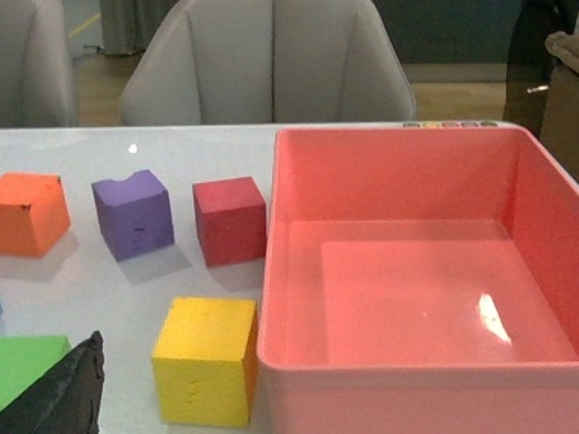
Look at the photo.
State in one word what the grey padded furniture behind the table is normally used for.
Sitting
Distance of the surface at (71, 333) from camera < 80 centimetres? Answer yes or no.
Yes
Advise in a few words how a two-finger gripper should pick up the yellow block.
Grip opposite sides, lift straight up
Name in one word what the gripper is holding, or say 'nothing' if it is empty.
Nothing
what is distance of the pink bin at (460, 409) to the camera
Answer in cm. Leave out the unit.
33.6
